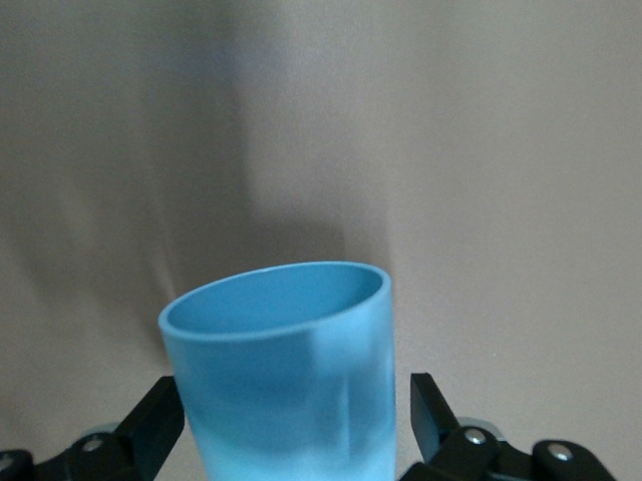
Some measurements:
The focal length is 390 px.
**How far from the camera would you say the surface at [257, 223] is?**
17.0 centimeters, roughly.

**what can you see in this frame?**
A light blue cup, two black gripper fingers and a plain greyish surface behind them.

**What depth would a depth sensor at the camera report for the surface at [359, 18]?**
It's 17.2 centimeters away.

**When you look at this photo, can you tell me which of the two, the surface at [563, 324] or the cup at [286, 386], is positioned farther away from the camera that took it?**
Looks like the surface at [563, 324].

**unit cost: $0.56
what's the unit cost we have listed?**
The listed unit cost is $0.56.

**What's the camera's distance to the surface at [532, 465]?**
Somewhere near 9.9 centimeters.

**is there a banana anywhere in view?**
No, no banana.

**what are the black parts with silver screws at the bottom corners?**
They look like the fingers of the gripper.

